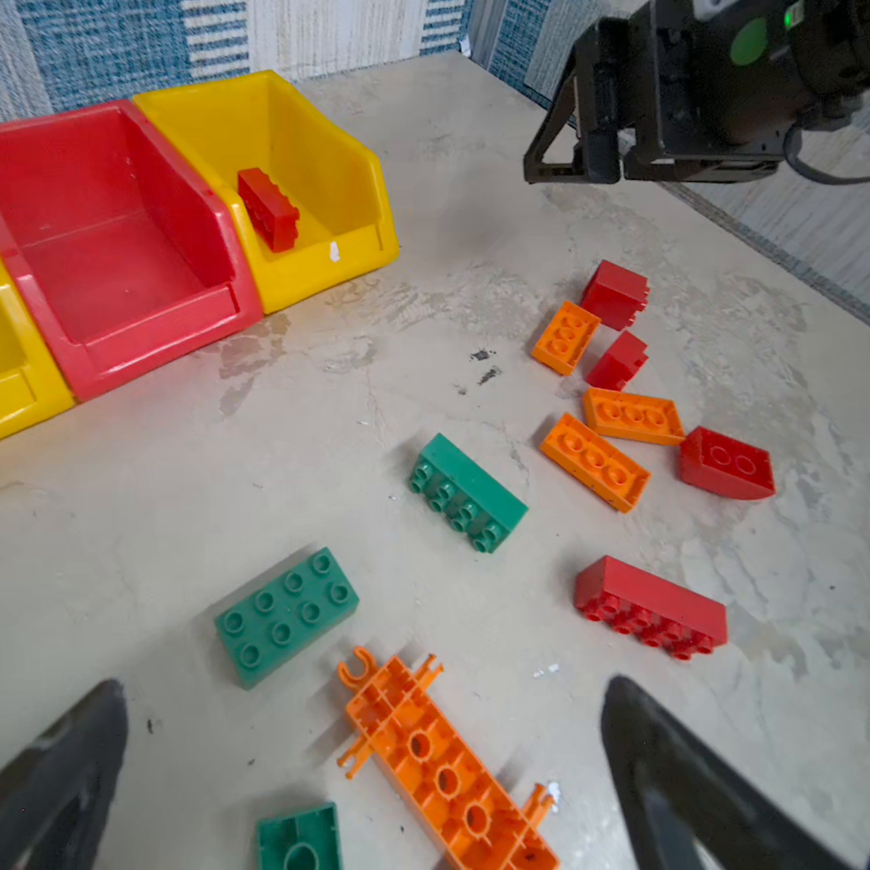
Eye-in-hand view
Q1. In the camera image, which way does the gripper travel when it goes straight from the orange brick at (605, 469) over to the green brick at (310, 599): left or right?
(1) right
(2) left
A1. (2)

Q2. Suppose the green brick at (310, 599) stays put and the orange brick at (605, 469) is blown away from it. Would the orange brick at (605, 469) drift to the right in the photo?
(1) no
(2) yes
A2. (2)

Q3. Swinging the camera right or left would put the orange plate at (639, 418) closer to the centre of view. Which is it?
(1) right
(2) left
A3. (1)

Q4. If this photo were rotated a quarter turn clockwise, which part would the orange plate at (639, 418) end up in, bottom or top?
(1) bottom
(2) top
A4. (1)

